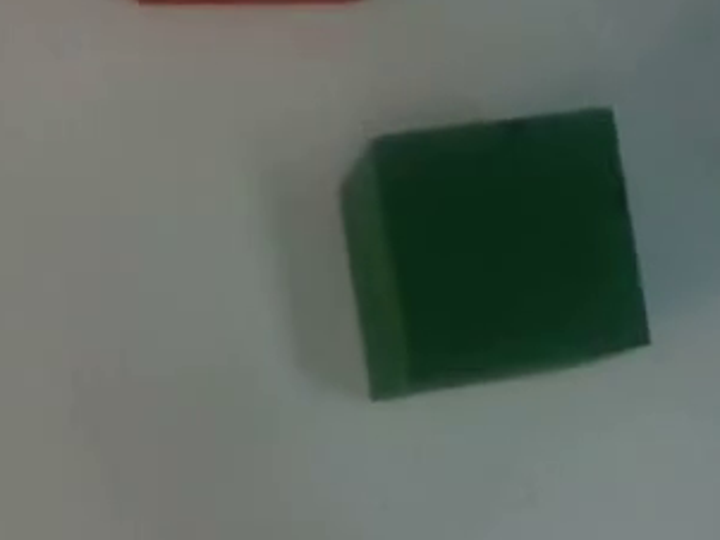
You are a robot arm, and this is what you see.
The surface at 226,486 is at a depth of 0.315 meters.
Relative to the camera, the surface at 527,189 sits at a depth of 0.287 meters.
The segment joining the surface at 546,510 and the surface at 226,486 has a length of 0.071 meters.
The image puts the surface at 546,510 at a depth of 0.324 meters.
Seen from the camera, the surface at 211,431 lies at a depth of 0.317 meters.
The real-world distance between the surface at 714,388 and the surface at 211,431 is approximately 0.116 meters.
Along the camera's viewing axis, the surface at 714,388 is 0.335 meters out.
